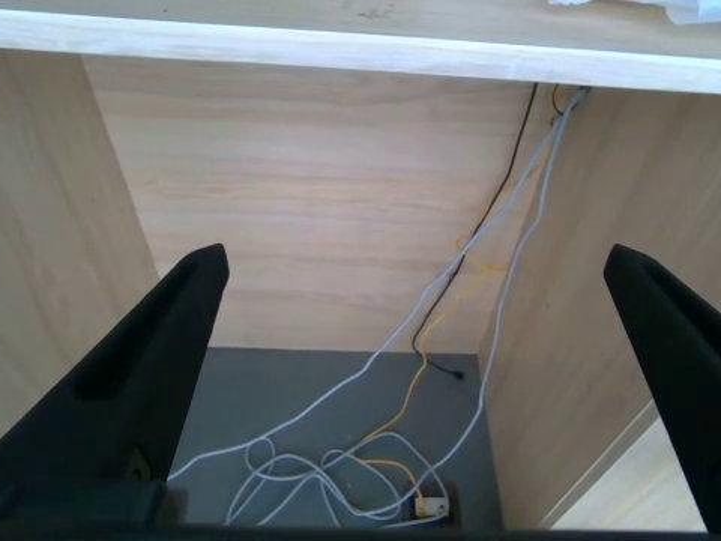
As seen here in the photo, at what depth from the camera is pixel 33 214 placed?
0.670m

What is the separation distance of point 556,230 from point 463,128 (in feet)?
0.746

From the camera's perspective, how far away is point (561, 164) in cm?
78.6

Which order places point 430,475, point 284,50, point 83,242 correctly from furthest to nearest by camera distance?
point 430,475
point 83,242
point 284,50

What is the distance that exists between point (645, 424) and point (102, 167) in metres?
0.865

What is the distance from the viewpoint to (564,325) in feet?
2.481

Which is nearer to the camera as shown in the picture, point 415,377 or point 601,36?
point 601,36

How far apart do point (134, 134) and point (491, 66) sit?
74.1cm

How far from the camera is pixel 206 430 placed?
1.117m

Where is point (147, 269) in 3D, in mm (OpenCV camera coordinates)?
(-418, 1, 994)

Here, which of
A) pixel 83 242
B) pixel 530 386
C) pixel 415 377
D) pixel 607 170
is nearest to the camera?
pixel 607 170

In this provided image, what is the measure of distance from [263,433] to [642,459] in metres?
0.780

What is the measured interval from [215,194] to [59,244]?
0.272 metres

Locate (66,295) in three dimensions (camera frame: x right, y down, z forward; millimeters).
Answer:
(-435, 38, 751)

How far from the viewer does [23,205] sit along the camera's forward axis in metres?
0.651

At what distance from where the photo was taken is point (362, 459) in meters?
1.073

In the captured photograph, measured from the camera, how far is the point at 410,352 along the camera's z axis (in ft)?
4.063

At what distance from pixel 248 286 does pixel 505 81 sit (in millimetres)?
663

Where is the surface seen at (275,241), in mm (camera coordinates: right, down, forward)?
(-167, -56, 995)

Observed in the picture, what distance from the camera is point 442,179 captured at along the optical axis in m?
0.882

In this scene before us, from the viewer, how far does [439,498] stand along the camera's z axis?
1023 mm

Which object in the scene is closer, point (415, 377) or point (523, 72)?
point (523, 72)

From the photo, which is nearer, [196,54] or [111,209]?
[196,54]
